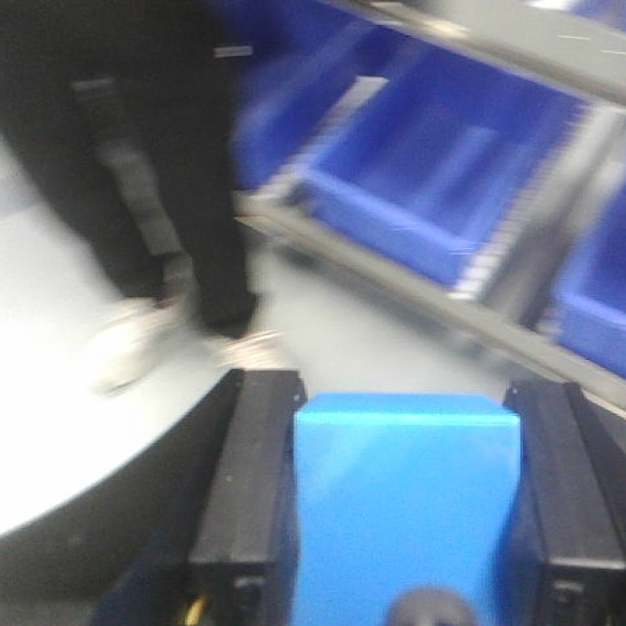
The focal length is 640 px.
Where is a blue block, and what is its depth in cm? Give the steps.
Pixel: (407, 479)
Edge pixels: (298, 509), (509, 512)
Span in the image = sqrt((509 - 298)^2 + (512 - 509)^2) = 211 px
Real span: about 3.2 cm
Depth = focal length * real span / span in the image = 640 * 3.2 / 211 = 9.7 cm
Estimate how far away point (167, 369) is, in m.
1.268
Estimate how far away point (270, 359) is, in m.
1.338
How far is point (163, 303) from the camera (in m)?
1.387
